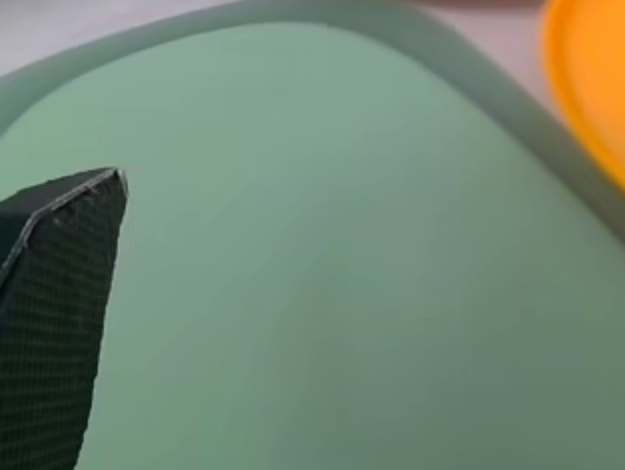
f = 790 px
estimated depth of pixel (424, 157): 245 mm
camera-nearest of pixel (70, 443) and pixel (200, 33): Pixel (70, 443)
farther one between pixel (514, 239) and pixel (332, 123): Pixel (332, 123)
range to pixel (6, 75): 289 mm
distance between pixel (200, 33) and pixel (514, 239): 145 mm
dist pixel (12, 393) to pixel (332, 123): 197 mm
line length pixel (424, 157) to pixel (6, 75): 159 mm
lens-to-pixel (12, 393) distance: 69 mm
